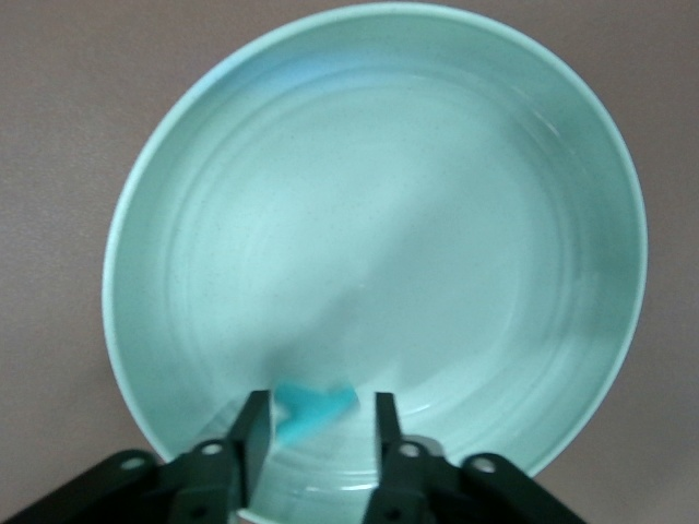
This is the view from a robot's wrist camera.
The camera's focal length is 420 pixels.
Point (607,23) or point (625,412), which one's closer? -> point (607,23)
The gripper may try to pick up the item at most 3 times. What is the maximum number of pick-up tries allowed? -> 3 tries
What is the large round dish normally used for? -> Holding or serving food
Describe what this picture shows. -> A black two-fingered gripper is over a pale green round plate with a small bright blue item near its edge, all on a brownish surface.
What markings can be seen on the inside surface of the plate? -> The inside of the plate has faint circular rings that follow its round shape.
